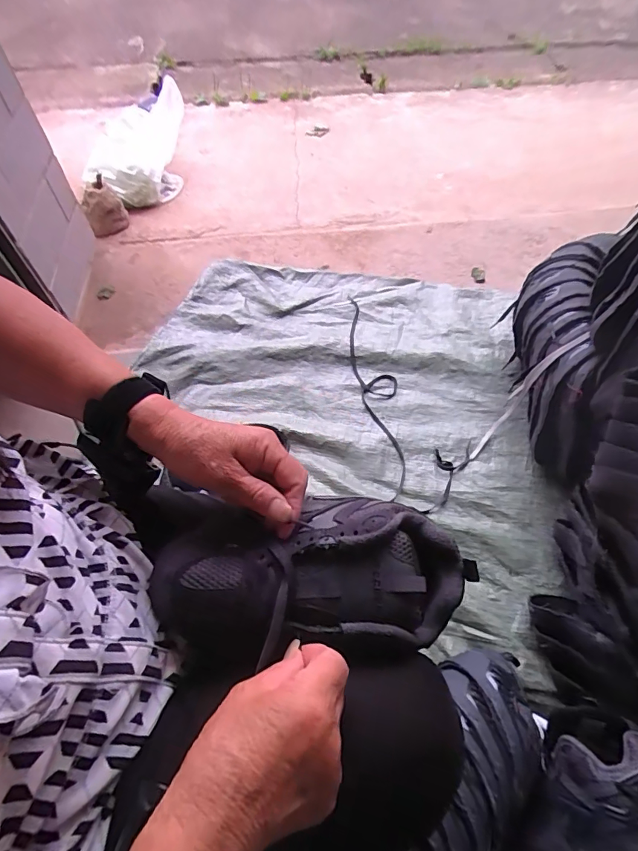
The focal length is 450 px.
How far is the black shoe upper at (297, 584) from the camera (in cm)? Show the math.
Edges: (155, 563), (478, 580)
Actual size ≈ 25.6 cm
Size in the image = sqrt((478 - 155)^2 + (580 - 563)^2) = 323 px
Depth = focal length * actual size / size in the image = 450 * 25.6 / 323 = 35.7 cm
